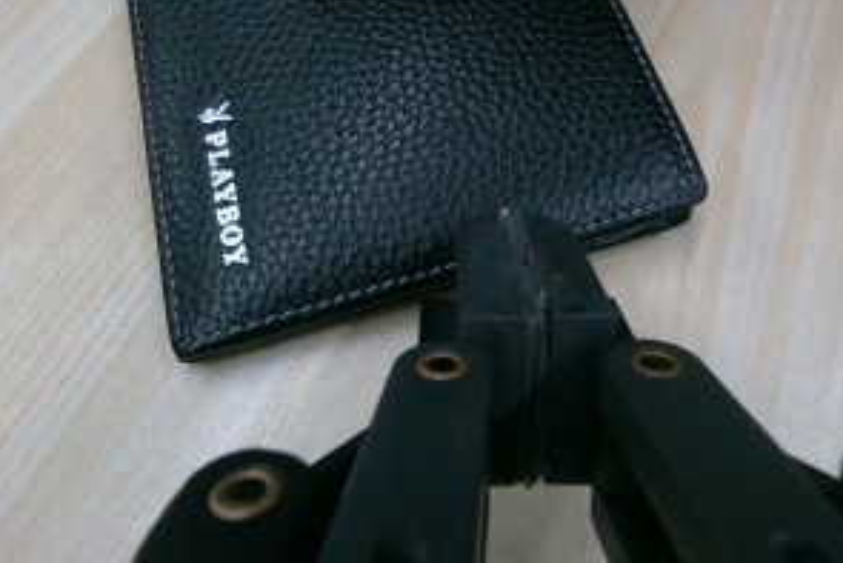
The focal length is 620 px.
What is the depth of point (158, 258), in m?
0.122
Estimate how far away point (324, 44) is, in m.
0.128
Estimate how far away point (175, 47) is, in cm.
12.9
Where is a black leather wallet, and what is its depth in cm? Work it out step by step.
Position in the image: (398, 81)
Opposite edges: (144, 120), (643, 52)
Size in the image = √((643 − 144)² + (120 − 52)²) = 504 px
Actual size ≈ 10.1 cm
Depth = focal length × actual size ÷ size in the image = 620 × 10.1 ÷ 504 = 12.4 cm
